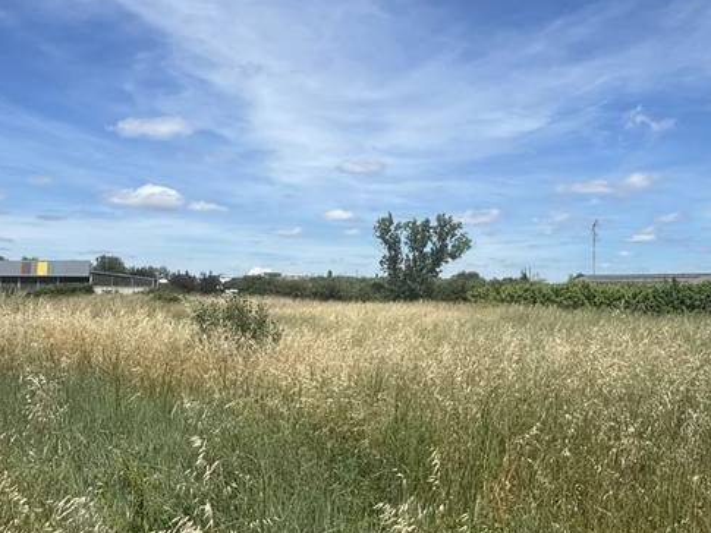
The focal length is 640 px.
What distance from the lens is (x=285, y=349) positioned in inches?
329

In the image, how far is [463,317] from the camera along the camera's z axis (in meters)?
22.9

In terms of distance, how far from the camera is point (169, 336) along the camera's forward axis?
9823 millimetres

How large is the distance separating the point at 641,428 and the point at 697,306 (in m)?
23.2

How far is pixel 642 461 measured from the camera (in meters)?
4.27

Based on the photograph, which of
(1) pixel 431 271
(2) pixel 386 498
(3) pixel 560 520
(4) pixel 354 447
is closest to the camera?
(3) pixel 560 520

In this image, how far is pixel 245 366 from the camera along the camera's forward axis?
7327mm

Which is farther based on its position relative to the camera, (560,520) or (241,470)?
(241,470)

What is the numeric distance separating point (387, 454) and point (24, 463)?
251 centimetres

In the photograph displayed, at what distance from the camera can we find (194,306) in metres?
17.3

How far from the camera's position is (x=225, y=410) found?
549cm

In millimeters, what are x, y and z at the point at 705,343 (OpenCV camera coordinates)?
(5619, 1236, 10258)

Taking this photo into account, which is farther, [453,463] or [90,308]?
[90,308]

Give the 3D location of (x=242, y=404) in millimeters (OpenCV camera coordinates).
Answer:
(-1020, 1252, 5798)

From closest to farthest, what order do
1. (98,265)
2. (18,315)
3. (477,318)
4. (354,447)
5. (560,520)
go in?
(560,520), (354,447), (18,315), (477,318), (98,265)

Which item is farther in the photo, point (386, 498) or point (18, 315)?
point (18, 315)

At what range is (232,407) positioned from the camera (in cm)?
567

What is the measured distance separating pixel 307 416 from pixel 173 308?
1603cm

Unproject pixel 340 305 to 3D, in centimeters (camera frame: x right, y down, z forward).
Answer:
(-83, 218, 3575)

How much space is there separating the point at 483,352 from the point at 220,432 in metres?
3.67

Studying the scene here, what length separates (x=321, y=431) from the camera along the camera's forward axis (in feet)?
17.1

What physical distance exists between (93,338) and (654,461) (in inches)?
317

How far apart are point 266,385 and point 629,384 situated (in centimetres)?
348
